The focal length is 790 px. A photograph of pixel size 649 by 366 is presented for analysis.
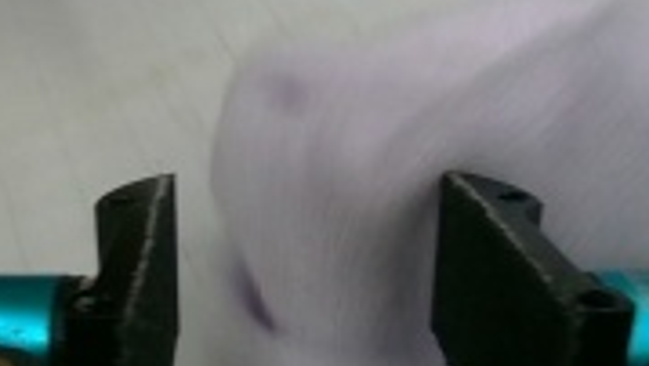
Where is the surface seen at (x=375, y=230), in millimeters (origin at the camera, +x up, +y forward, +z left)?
(-9, 157, -9)

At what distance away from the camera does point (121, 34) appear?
310 mm

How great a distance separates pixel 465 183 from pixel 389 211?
3.9 cm

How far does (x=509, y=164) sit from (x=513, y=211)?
5.9 cm

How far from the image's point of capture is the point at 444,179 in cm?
12.5

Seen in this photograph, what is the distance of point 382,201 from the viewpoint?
0.503 ft

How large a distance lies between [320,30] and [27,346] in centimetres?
24.6

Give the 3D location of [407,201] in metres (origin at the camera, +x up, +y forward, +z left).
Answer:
(-0.004, 0.151, -0.015)

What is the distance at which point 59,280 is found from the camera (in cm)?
7.9

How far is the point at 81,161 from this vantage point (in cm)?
26.7

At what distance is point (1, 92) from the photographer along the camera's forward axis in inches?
11.48

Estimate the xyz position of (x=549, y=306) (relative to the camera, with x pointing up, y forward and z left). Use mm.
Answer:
(-12, 81, -22)

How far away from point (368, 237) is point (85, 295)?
0.088m

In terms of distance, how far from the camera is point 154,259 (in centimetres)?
8.7

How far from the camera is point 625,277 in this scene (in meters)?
0.087

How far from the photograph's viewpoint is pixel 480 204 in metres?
0.101

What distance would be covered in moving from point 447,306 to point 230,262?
0.129 m
